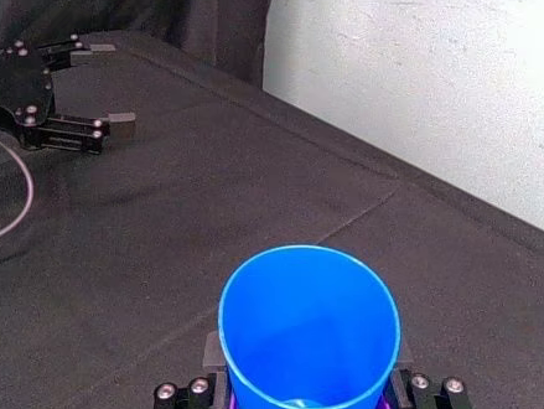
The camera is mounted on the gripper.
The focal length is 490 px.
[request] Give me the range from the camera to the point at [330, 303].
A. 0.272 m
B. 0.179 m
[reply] B. 0.179 m
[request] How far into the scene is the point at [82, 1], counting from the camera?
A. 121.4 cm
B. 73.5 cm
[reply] B. 73.5 cm
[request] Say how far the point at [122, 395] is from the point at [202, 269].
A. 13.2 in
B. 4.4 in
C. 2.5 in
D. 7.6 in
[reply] B. 4.4 in
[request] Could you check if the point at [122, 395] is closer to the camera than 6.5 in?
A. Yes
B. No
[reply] B. No
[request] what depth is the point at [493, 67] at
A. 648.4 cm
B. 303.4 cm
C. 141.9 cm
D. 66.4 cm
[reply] D. 66.4 cm
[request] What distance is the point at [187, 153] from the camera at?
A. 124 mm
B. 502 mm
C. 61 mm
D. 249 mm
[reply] B. 502 mm
